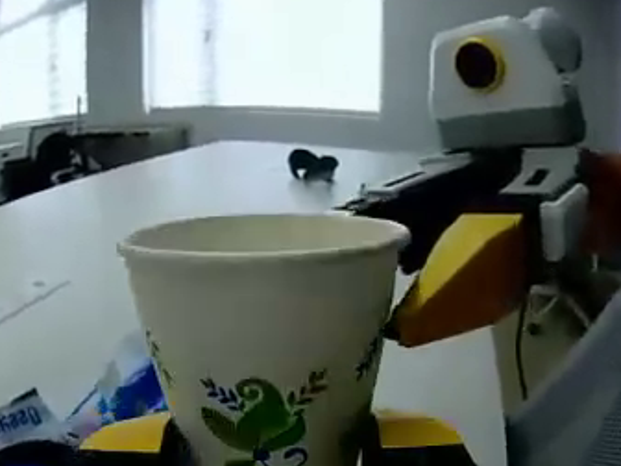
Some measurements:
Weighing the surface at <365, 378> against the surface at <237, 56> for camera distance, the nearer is the surface at <365, 378>.
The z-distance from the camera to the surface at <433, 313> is 10 cm.
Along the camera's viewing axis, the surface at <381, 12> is 204 cm out.
